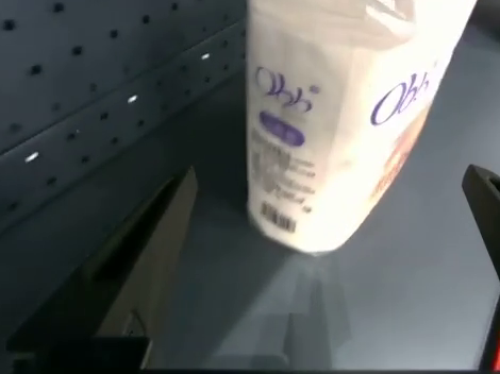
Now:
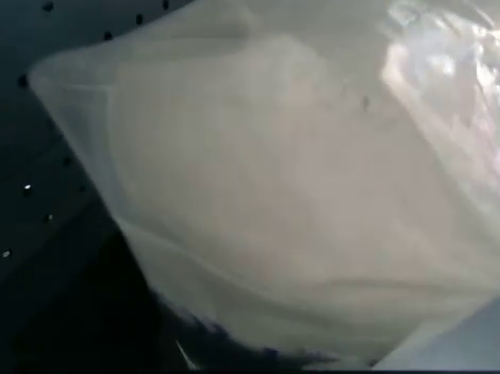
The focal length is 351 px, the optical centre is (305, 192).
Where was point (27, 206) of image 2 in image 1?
[157, 96]
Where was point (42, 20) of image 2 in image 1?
out of view
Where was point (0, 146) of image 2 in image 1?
[153, 49]
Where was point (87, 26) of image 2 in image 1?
out of view
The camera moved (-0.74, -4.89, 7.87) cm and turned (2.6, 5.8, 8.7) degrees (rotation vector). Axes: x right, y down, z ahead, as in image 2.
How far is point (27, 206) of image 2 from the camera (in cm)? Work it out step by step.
Match in image 1: (157, 96)
Lens distortion: small
Without the rotation = (157, 96) rotated by (-2.6, -5.8, -8.7) degrees = (103, 135)
Parallax in x = 103 − 27 = 76 px
Pixels from centre = 103 − 305 = -202 px
Depth = (focal length × move right − pixels from centre × move ahead) / parallax = (351 × (-0.74) − (-202) × 7.87) / 76 = (-259.74 − (-1589.74)) / 76 = 1330 / 76 = 17.5 cm
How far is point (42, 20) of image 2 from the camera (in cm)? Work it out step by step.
Match in image 1: out of view, so can't triangulate
Depth by eye ≈ 15.1 cm
